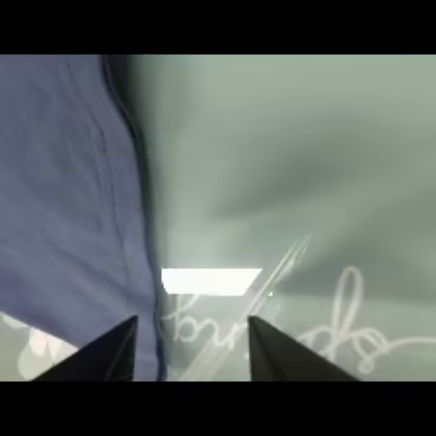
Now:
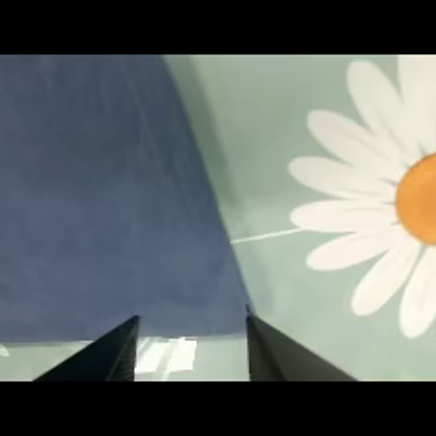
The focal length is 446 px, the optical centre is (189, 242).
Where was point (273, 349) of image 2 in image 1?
on the gripper
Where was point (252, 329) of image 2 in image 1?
on the gripper
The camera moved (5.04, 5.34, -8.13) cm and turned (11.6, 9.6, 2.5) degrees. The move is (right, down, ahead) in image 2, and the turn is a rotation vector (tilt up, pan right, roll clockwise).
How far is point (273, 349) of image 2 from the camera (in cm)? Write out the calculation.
In image 1: it moves with the camera, so can't triangulate
Depth: about 15.8 cm
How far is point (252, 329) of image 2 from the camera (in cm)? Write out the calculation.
In image 1: it moves with the camera, so can't triangulate
Depth: about 18.4 cm
